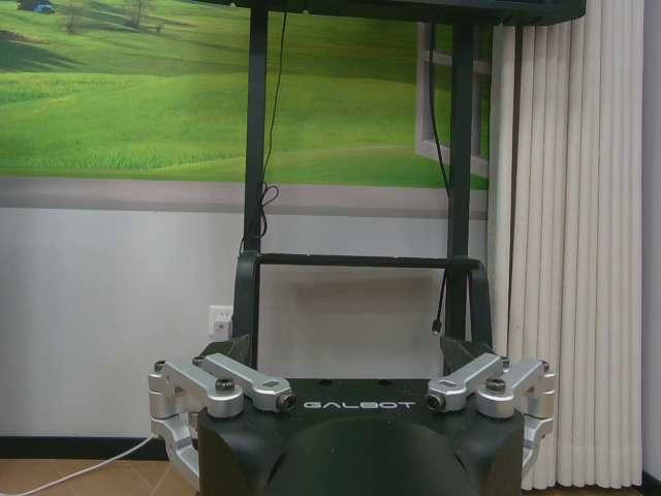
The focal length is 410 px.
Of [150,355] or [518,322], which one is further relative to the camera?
[150,355]

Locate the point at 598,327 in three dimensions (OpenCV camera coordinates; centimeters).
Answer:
(69.0, 19.3, 101.4)

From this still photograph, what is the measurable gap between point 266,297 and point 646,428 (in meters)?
1.049

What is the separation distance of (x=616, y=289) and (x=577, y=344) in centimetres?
16.9

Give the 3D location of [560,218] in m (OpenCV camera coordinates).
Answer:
(0.591, -0.081, 1.011)

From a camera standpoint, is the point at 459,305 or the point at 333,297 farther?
the point at 333,297

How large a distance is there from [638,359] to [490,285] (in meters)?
0.412

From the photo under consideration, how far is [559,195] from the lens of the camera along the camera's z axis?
1.010 metres

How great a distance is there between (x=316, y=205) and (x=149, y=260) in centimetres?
48.7

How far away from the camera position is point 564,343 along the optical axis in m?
1.016

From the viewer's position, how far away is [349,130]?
1.125 meters

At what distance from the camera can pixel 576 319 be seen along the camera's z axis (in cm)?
101.4

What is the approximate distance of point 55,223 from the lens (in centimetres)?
110.1

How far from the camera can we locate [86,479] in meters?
1.016

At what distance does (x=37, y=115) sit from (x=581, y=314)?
152.8cm

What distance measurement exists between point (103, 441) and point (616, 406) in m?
1.358

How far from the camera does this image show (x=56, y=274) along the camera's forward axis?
1105 millimetres

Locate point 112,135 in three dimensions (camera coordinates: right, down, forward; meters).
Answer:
(-0.585, -0.315, 1.102)

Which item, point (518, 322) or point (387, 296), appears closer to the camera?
point (518, 322)

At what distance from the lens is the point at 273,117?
1117 mm

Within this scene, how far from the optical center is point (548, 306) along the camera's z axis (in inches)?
39.79
